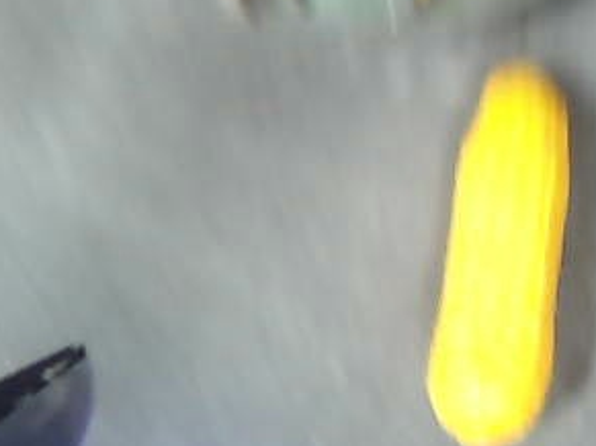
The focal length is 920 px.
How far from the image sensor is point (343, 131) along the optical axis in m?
0.383

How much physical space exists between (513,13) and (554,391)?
150mm

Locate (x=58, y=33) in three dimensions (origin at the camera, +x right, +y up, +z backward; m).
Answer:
(-0.113, 0.091, -0.459)

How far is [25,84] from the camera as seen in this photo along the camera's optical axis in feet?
1.509

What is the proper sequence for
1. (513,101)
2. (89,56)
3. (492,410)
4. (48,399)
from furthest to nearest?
(89,56), (513,101), (492,410), (48,399)

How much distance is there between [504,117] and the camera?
31.9cm

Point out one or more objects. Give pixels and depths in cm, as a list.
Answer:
- corn (502, 252): 30.4 cm

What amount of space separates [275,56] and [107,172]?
93mm

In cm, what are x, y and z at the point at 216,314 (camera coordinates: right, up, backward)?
(-3.3, -3.7, -39.0)

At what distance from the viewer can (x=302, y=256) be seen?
379 mm

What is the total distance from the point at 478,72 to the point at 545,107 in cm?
5.0

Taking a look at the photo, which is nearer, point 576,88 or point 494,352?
point 494,352

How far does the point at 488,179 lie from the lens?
314mm

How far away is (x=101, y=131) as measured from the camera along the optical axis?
17.13 inches

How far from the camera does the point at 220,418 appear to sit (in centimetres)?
37.9

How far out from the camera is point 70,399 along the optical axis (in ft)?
0.394

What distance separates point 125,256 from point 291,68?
109mm

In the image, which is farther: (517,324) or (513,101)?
(513,101)
